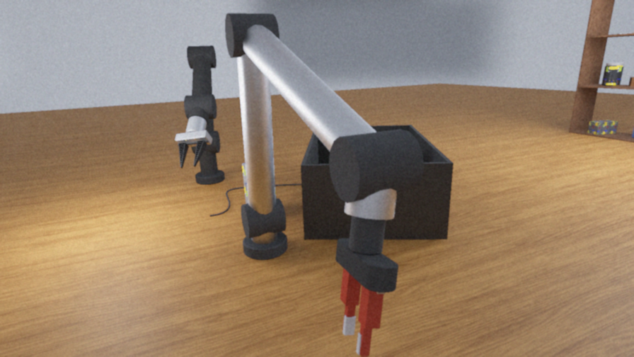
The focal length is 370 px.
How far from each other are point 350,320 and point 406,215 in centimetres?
50.8

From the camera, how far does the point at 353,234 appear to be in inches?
20.33

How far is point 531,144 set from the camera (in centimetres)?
206.6

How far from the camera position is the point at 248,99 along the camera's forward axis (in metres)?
0.836

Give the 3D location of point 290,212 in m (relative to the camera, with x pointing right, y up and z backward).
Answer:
(-0.089, -0.116, -1.251)

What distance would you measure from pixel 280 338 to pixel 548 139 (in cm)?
212.1

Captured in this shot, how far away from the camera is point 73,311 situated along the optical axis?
2.562ft

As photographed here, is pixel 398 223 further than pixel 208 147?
No

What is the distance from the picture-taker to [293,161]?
1898 millimetres

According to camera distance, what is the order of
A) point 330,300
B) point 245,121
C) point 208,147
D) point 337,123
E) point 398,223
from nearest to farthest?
point 337,123 < point 330,300 < point 245,121 < point 398,223 < point 208,147

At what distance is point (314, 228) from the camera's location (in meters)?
1.045

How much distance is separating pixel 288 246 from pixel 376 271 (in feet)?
1.913

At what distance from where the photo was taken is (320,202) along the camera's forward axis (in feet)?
3.345

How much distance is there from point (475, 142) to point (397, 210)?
137.9cm

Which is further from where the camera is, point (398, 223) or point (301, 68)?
point (398, 223)

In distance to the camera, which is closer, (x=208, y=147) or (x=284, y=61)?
(x=284, y=61)

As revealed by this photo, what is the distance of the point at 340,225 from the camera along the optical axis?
1.037 metres

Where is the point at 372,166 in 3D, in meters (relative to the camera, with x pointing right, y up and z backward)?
(0.070, 0.016, -0.468)

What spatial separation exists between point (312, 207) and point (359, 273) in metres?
0.542

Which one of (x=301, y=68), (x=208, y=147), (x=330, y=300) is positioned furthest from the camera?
(x=208, y=147)

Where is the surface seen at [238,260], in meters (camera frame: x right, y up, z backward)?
(-0.204, -0.212, -0.961)

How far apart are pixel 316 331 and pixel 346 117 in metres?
0.410

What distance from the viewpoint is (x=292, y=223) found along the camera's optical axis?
116.8 cm
